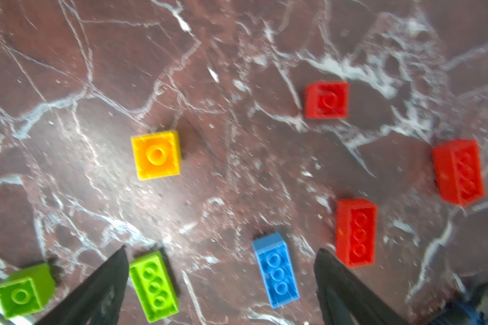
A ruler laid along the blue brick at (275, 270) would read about 3 inches.
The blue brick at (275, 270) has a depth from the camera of 8 inches.
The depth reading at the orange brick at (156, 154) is 6 inches.
